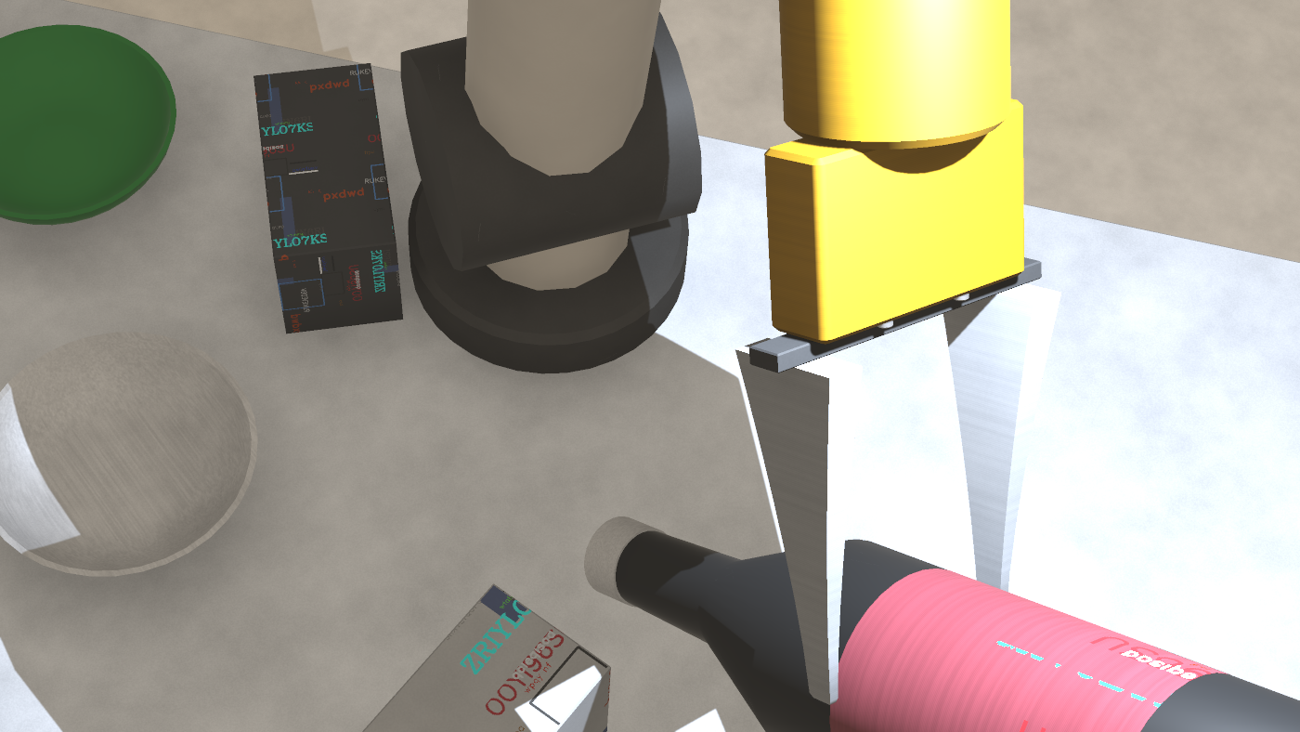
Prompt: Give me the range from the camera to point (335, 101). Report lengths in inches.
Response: 47.3

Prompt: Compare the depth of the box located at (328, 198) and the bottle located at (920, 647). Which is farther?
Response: box

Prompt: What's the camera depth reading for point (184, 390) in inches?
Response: 46.3

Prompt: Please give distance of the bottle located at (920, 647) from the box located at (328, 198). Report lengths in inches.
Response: 20.8

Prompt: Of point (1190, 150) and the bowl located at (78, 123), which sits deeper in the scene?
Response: point (1190, 150)

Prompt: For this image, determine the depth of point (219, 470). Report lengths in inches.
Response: 45.5

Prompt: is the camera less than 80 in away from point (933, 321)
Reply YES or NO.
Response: YES

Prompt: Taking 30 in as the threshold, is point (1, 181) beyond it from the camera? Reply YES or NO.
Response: YES

